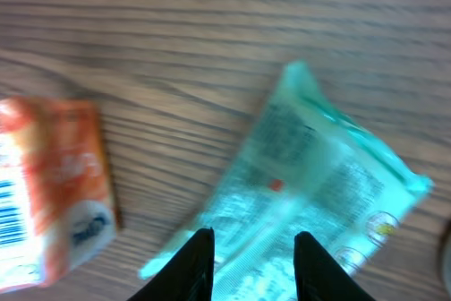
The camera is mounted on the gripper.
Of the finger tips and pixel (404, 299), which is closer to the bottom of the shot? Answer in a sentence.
Pixel (404, 299) is nearer the bottom of the shot than the finger tips.
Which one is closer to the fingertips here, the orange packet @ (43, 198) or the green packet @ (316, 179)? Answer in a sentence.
The green packet is the closer one.
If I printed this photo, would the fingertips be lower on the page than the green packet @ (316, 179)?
Yes.
